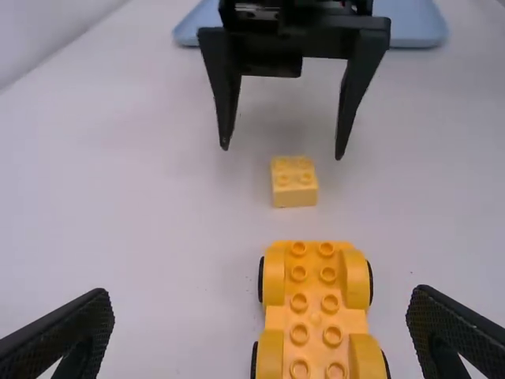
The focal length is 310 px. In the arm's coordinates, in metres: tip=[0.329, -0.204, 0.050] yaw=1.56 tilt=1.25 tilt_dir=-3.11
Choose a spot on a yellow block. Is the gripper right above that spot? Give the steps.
Yellow block: at (293, 183)
Where the gripper would land: (277, 361)
Offset right in the picture ≈ 0.017 m
Offset up in the picture ≈ 0.123 m
Picture right, in the arm's axes = (cos(yaw), sin(yaw)) = (cos(1.56), sin(1.56)) = (0.011, 1.000)
Picture up, in the arm's axes = (-sin(yaw), cos(yaw)) = (-1.000, 0.011)
Move = offset right × picture right + offset up × picture up = 0.017 × (0.011, 1.000) + 0.123 × (-1.000, 0.011) = (-0.123, 0.018) m
New position = tip + move = (0.329, -0.204) + (-0.123, 0.018) = (0.206, -0.186) m
Length of the move = √((-0.123)² + 0.018²) = 0.124 m
Lined up (within 0.02 m)? 0.124 ≥ 0.02, so no
